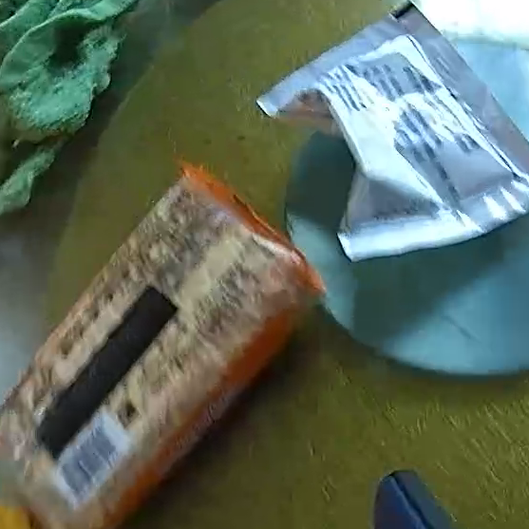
Vertical direction in the photo, the silver foil packet @ (x=413, y=148) to the orange snack pack @ (x=157, y=357): down.
To place the silver foil packet @ (x=413, y=148) at the orange snack pack @ (x=157, y=357), the robot would have to move it horizontally to the left in the image.
